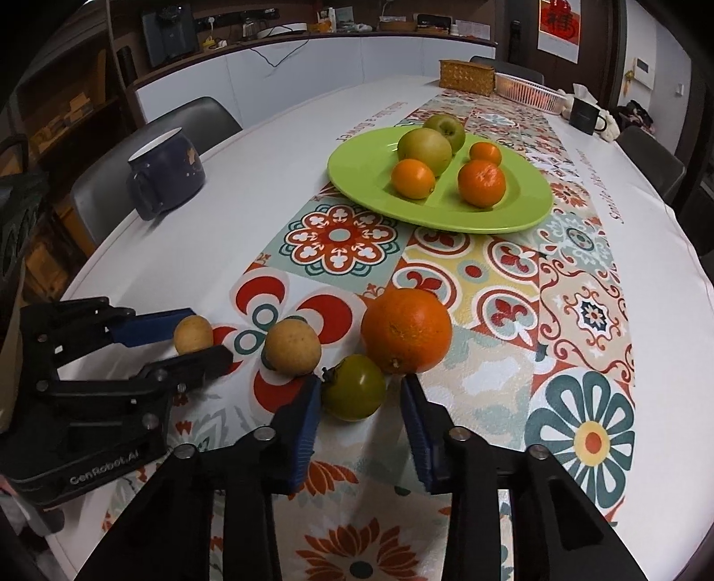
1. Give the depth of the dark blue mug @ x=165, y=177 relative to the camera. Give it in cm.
Looks like 22.4 centimeters.
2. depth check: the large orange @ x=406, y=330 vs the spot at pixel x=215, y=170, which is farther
The spot at pixel x=215, y=170 is further away.
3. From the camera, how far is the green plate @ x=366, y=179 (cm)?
It's about 22.7 centimeters away.
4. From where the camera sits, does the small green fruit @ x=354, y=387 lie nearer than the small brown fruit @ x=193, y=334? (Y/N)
Y.
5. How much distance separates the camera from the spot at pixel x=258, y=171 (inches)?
Depth: 11.2 inches.
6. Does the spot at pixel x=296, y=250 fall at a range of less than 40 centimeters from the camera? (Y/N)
Y.
